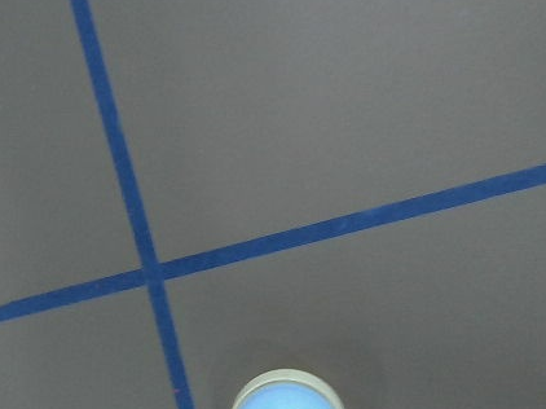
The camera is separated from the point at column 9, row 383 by 35 cm.
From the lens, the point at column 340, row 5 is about 33 cm away.
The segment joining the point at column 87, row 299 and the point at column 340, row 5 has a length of 22 cm.
